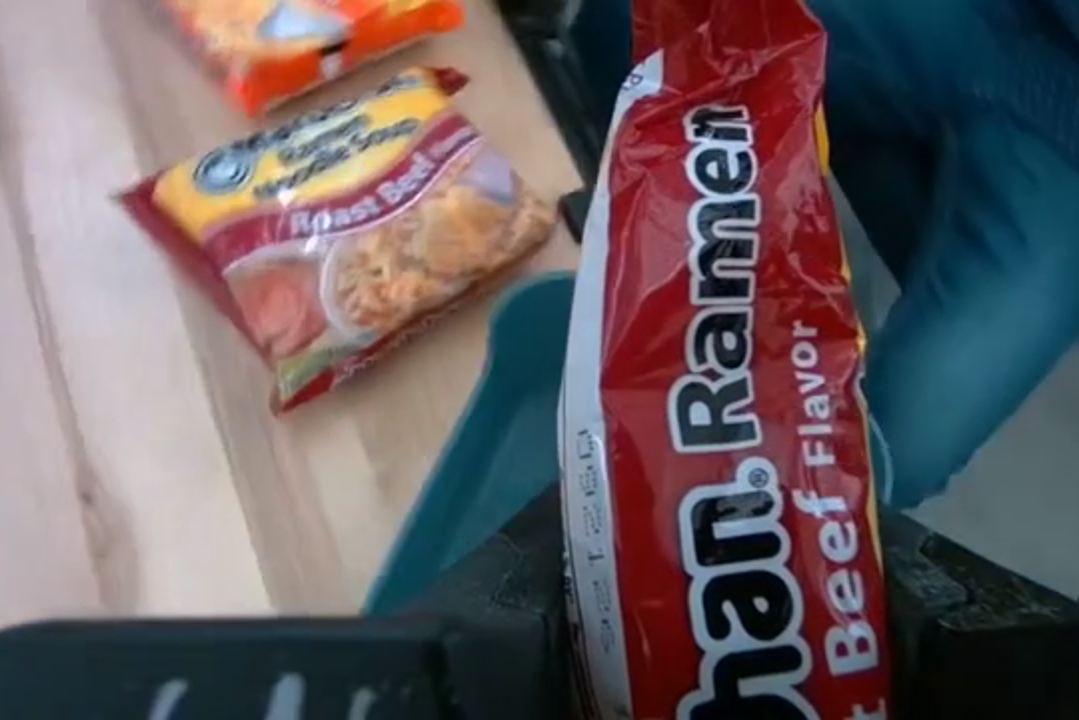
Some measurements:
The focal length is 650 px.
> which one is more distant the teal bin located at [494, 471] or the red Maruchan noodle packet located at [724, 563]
the teal bin
